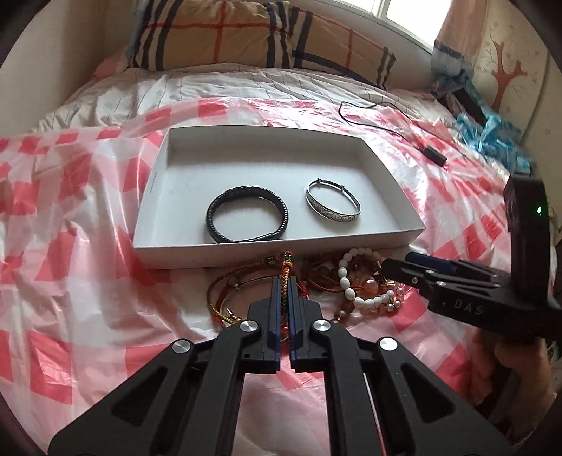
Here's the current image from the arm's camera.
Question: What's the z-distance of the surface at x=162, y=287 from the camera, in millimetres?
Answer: 152 millimeters.

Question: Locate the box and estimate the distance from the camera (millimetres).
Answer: x=400, y=233, 199 millimeters

